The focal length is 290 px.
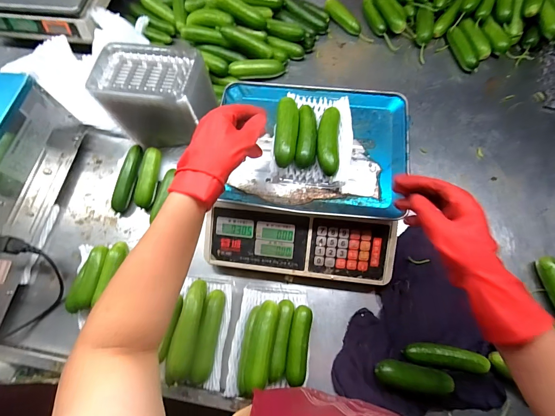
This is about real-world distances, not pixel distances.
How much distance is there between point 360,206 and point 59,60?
67.3cm

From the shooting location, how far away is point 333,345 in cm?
48.5

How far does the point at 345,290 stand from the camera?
51.3 centimetres

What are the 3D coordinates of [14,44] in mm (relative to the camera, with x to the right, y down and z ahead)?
(-729, -454, 812)

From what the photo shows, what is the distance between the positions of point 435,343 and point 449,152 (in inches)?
14.51

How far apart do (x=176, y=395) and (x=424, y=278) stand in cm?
44.2

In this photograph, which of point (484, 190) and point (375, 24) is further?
point (375, 24)

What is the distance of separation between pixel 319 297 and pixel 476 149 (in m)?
0.437

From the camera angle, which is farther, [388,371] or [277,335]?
[277,335]

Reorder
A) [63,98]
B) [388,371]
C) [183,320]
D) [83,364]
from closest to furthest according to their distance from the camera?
[83,364] → [388,371] → [183,320] → [63,98]

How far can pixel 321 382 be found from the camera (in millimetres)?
462

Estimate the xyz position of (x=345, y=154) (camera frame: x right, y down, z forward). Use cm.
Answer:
(10.8, -8.5, 46.7)

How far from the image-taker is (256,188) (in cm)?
48.3

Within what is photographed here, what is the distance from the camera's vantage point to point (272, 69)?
67.2cm

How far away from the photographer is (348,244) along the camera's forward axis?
482mm

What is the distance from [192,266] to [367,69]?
0.592 meters

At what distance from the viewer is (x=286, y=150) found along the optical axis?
445 mm

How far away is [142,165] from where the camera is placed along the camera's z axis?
23.16 inches

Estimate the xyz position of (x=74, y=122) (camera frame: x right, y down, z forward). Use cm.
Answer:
(-42.8, -18.1, 61.6)

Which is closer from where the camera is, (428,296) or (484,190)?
(428,296)

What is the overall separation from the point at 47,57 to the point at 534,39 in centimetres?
105.1

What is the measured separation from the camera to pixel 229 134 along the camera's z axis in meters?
0.330

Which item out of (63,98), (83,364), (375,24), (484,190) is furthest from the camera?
(375,24)
